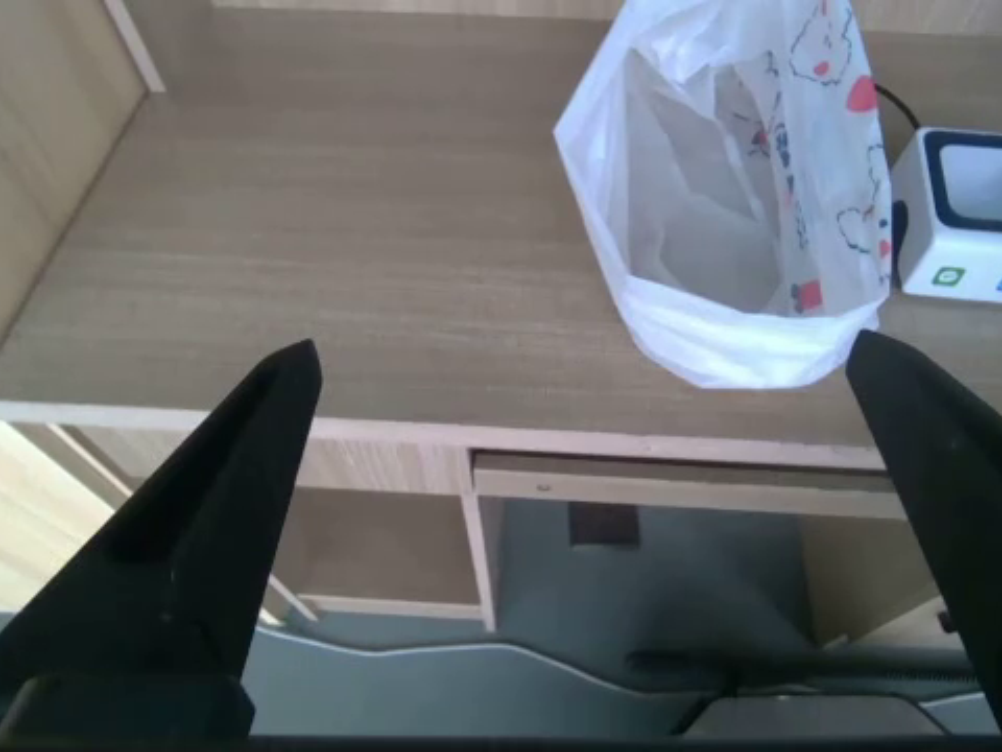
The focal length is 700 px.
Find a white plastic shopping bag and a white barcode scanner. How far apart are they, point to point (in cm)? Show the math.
White plastic shopping bag: pixel (737, 189), depth ≈ 53.7 cm
White barcode scanner: pixel (982, 214), depth ≈ 45.8 cm
Difference in the image plane ≈ 14.3 cm
Depth difference = 53.7 - 45.8 = 7.9 cm
Distance = sqrt(difference in the image plane^2 + depth difference^2) = sqrt(14.3^2 + 7.9^2) = 16.3 cm
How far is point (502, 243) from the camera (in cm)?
51.4
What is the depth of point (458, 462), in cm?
50.8
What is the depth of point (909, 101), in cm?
61.5
